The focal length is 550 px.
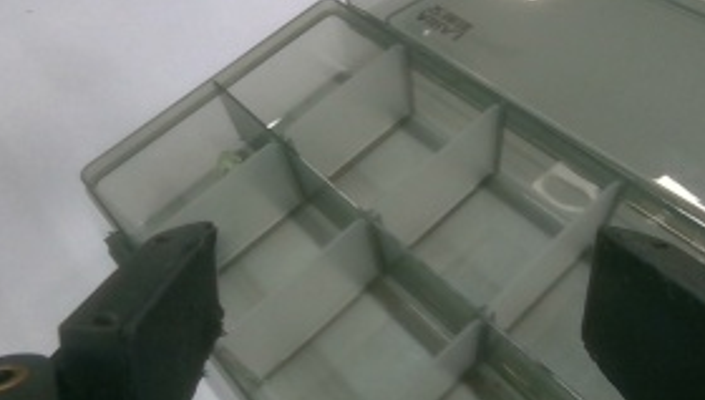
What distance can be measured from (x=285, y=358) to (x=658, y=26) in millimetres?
226

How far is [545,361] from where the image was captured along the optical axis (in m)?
0.184

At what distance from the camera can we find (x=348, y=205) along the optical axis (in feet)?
0.620

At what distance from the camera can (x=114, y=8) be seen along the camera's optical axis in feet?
1.099

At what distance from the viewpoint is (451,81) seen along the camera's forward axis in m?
0.210

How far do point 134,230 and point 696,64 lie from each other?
24.4 centimetres

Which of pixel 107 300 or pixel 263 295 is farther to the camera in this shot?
pixel 263 295

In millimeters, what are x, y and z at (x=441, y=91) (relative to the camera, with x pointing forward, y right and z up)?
(250, 40, 49)

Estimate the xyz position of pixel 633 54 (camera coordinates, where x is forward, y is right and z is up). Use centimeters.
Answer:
(25.1, 12.8, 6.6)

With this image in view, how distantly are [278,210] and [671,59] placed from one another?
187 millimetres

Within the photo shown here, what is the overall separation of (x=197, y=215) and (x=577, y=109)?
0.166 metres

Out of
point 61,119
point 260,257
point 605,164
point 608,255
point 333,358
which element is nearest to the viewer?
point 608,255

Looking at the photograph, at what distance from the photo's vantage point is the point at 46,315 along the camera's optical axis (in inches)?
8.87

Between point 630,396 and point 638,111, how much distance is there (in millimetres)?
182

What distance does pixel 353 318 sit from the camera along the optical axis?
0.662ft

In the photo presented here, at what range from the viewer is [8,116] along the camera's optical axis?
11.66 inches

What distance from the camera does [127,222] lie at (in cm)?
19.2

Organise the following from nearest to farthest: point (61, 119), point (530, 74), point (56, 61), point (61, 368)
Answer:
point (61, 368) → point (530, 74) → point (61, 119) → point (56, 61)

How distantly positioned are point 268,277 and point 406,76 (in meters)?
0.100

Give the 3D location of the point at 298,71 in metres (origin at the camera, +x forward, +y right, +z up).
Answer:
(0.252, -0.025, 0.058)

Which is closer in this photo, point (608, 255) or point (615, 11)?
point (608, 255)

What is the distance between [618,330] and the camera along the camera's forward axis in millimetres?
88

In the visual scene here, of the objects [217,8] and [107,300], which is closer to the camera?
[107,300]
